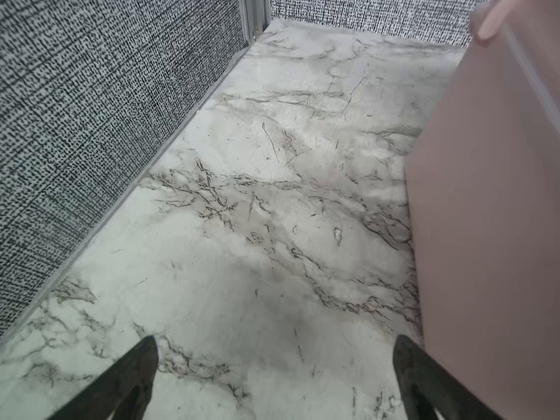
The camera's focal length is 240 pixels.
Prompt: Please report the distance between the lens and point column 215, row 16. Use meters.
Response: around 0.368 m

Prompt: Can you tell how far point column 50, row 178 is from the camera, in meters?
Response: around 0.223 m

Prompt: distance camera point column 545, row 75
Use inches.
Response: around 4.0 in

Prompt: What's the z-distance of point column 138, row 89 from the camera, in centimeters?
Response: around 28.5 cm

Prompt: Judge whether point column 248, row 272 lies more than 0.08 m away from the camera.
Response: yes

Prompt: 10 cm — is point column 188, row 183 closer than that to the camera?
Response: no

